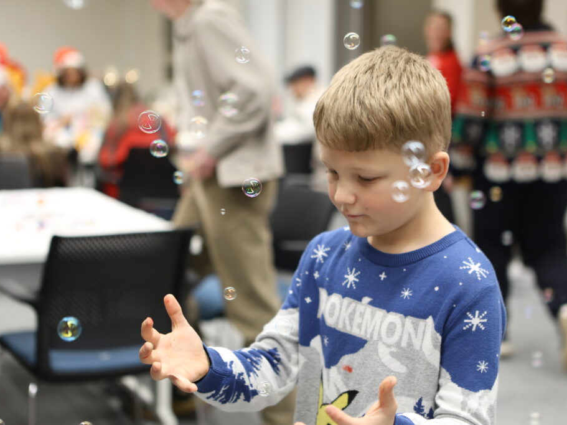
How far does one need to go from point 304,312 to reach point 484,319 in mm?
292

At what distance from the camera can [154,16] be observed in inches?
468

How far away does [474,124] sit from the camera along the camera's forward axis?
3.34 meters

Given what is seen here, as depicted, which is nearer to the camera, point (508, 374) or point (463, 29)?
point (508, 374)

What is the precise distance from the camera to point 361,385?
3.57 ft

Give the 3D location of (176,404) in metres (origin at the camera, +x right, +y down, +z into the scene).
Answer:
(-0.41, 0.74, 2.94)

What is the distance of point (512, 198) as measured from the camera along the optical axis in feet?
11.1

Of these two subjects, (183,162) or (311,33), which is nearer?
(183,162)

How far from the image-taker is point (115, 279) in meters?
2.22

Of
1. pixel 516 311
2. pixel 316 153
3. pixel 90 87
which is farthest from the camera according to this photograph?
pixel 90 87

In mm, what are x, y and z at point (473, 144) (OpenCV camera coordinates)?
(850, -306, 3396)

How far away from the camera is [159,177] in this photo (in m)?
4.53

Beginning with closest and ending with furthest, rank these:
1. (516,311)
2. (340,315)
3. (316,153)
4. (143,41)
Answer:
1. (340,315)
2. (516,311)
3. (316,153)
4. (143,41)

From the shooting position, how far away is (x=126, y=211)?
9.96ft

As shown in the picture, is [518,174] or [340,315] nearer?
[340,315]

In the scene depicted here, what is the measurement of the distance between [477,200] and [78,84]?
5.48m

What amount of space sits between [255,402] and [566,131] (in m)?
2.52

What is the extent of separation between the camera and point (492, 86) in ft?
10.7

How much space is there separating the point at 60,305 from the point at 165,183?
2.39 meters

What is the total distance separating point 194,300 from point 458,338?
201 centimetres

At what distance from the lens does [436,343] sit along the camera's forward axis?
1029 mm

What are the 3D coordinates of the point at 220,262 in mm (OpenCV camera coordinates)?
(-207, 164, 2523)

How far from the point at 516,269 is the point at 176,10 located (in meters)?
3.47
